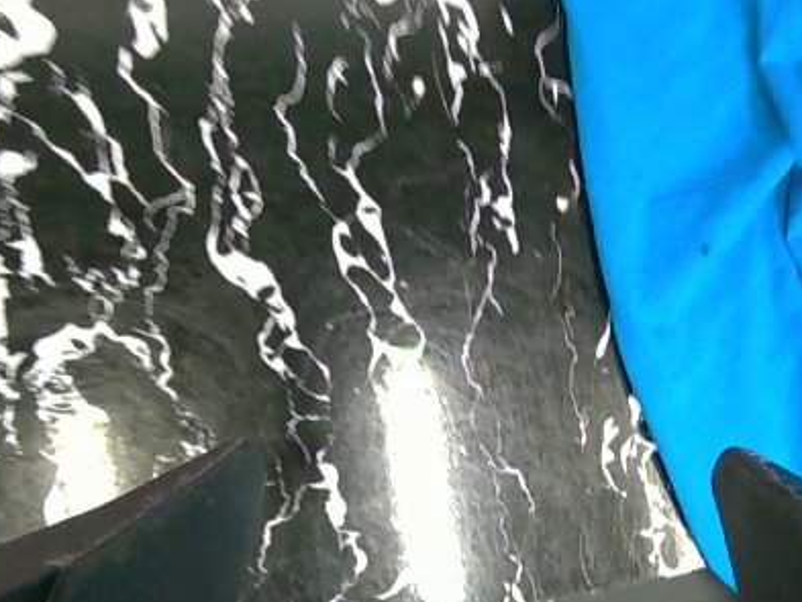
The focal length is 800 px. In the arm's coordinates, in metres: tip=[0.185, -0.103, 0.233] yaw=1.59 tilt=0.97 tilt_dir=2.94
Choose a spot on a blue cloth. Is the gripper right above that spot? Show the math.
Blue cloth: pixel (737, 49)
Spot straight below the gripper: (345, 434)
Error right in the image ~ 0.206 m
Error up in the image ~ 0.210 m
Image right, in the arm's axes = (cos(yaw), sin(yaw)) = (cos(1.59), sin(1.59)) = (-0.019, 1.000)
Image up, in the arm's axes = (-sin(yaw), cos(yaw)) = (-1.000, -0.019)
Move = error right * image right + error up * image up = 0.206 * (-0.019, 1.000) + 0.210 * (-1.000, -0.019) = (-0.214, 0.202) m
Target = tip + move = (0.185, -0.103) + (-0.214, 0.202) = (-0.029, 0.099) m
Length of the move = sqrt((-0.214)**2 + 0.202**2) = 0.294 m
Lined up (within 0.02 m)? 0.294 >= 0.02, so no
